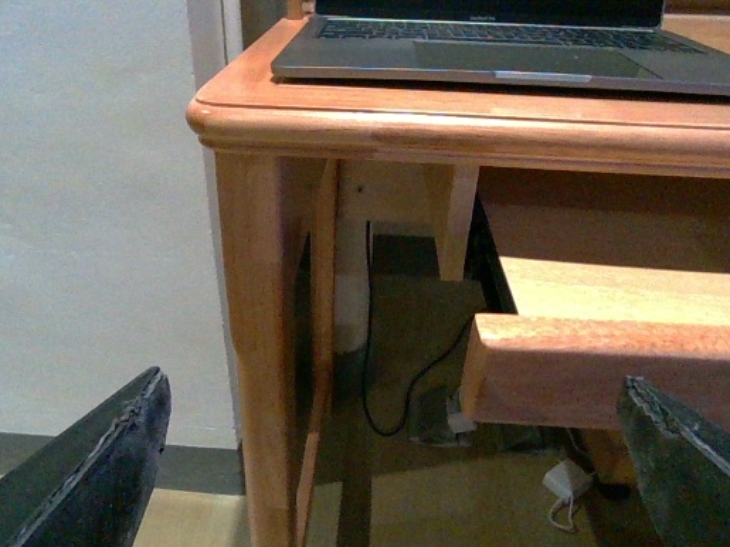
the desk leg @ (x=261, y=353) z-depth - 15.3 inches
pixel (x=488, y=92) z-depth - 12.8 inches
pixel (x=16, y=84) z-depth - 23.0 inches
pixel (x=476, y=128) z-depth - 11.3 inches
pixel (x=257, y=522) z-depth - 20.0 inches
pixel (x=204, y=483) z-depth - 36.9 inches
